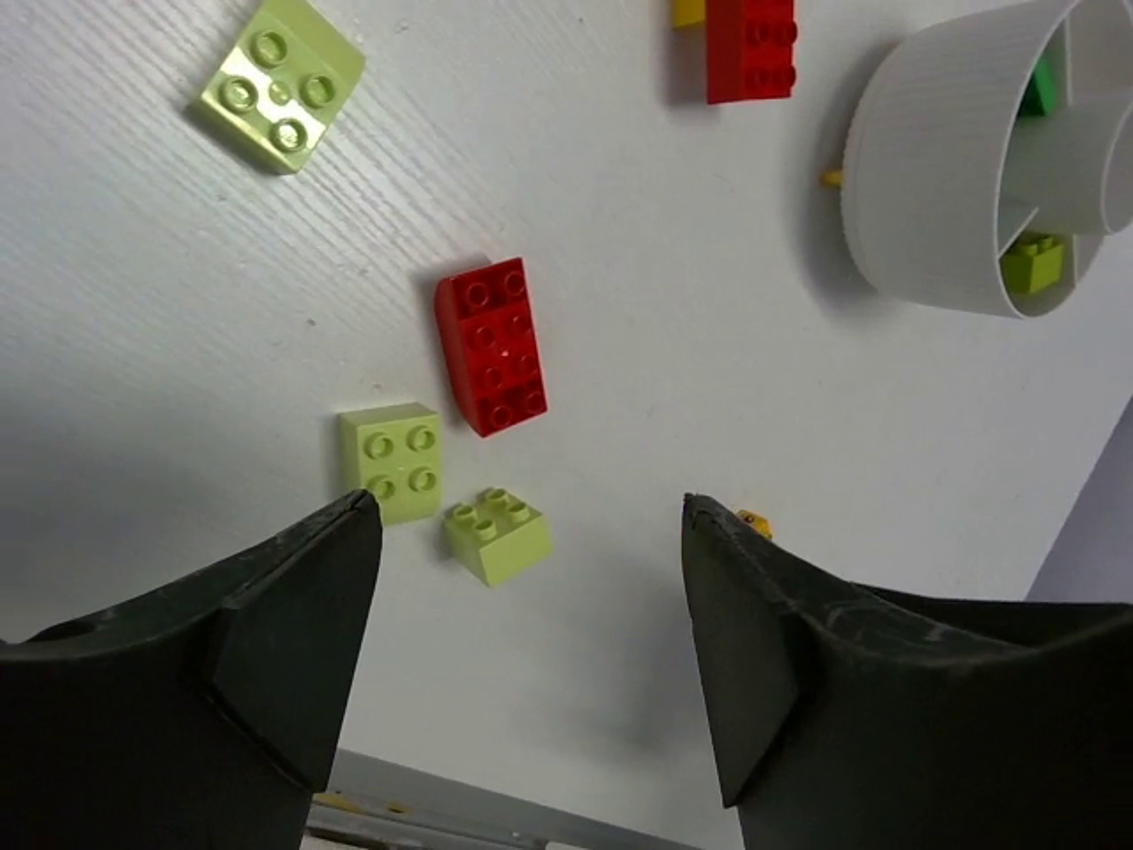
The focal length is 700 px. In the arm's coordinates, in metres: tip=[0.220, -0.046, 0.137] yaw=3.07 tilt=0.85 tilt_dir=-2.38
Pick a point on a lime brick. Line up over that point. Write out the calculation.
Lime brick: pixel (392, 443)
Spot straight below the gripper: (321, 396)
Offset right in the picture ≈ 0.016 m
Offset up in the picture ≈ -0.016 m
Picture right, in the arm's axes = (cos(yaw), sin(yaw)) = (cos(3.07), sin(3.07)) = (-0.997, 0.072)
Picture up, in the arm's axes = (-sin(yaw), cos(yaw)) = (-0.072, -0.997)
Move = offset right * picture right + offset up * picture up = 0.016 * (-0.997, 0.072) + (-0.016) * (-0.072, -0.997) = (-0.015, 0.017) m
Goal = tip + move = (0.220, -0.046) + (-0.015, 0.017) = (0.205, -0.029) m
Length of the move = sqrt((-0.015)^2 + 0.017^2) = 0.023 m
Lined up already (within 0.02 m)? 0.023 >= 0.02, so no
